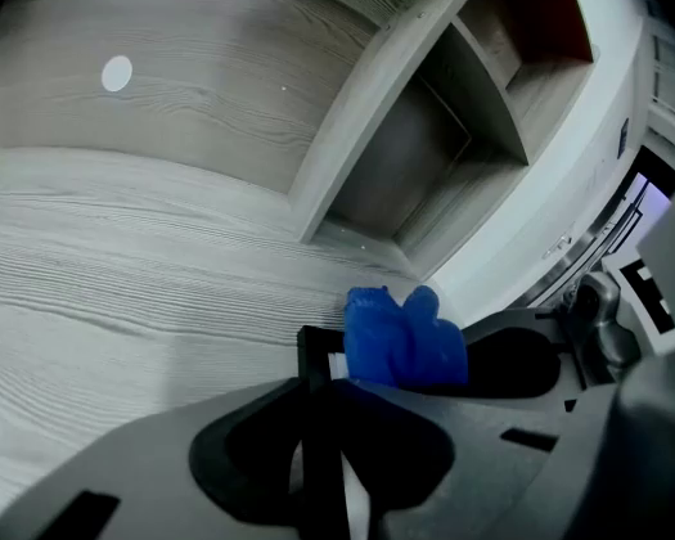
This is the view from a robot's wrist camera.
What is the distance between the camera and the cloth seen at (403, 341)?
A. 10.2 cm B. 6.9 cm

A.

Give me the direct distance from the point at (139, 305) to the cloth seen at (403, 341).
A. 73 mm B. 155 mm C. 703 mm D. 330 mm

B.

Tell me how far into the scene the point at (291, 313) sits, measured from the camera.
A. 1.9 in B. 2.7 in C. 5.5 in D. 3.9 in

C.

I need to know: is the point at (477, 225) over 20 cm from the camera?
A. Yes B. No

A.

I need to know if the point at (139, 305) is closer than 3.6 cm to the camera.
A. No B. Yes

A.

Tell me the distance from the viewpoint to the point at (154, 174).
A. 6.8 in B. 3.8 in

A.

